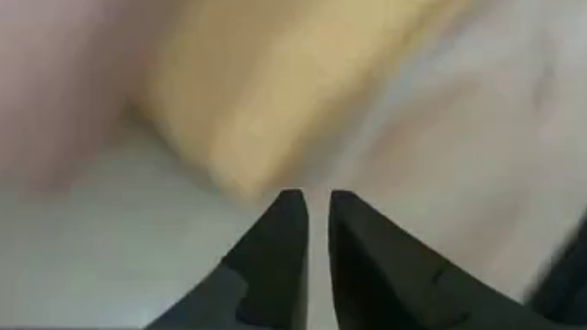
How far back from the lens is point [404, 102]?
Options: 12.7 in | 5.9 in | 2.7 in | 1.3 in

5.9 in

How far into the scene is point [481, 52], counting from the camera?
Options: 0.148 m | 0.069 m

0.148 m

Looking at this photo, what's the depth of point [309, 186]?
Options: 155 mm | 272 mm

155 mm

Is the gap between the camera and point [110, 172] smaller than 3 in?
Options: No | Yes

No

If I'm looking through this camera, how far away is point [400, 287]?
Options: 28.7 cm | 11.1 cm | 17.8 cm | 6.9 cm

6.9 cm

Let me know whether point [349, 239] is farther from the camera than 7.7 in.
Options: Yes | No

No

